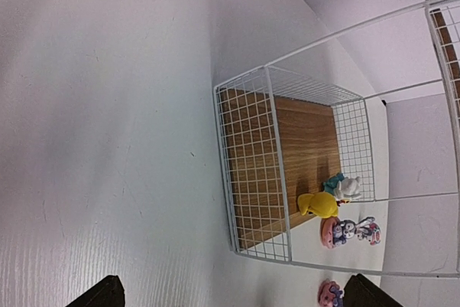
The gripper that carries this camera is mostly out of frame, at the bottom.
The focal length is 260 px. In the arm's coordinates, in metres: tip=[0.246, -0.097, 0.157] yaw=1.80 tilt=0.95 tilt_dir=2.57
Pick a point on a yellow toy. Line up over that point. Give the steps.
Yellow toy: at (319, 204)
Where the gripper would land: (108, 240)
Error right in the image ≈ 0.261 m
Error up in the image ≈ 0.031 m
Image right, in the arm's axes = (cos(yaw), sin(yaw)) = (cos(1.80), sin(1.80)) = (-0.227, 0.974)
Image up, in the arm's axes = (-sin(yaw), cos(yaw)) = (-0.974, -0.227)
Move = error right * image right + error up * image up = 0.261 * (-0.227, 0.974) + 0.031 * (-0.974, -0.227) = (-0.089, 0.247) m
Goal = tip + move = (0.246, -0.097) + (-0.089, 0.247) = (0.157, 0.150) m
Distance to move = sqrt((-0.089)^2 + 0.247^2) = 0.263 m
Lined up already (within 0.02 m)? 0.263 >= 0.02, so no
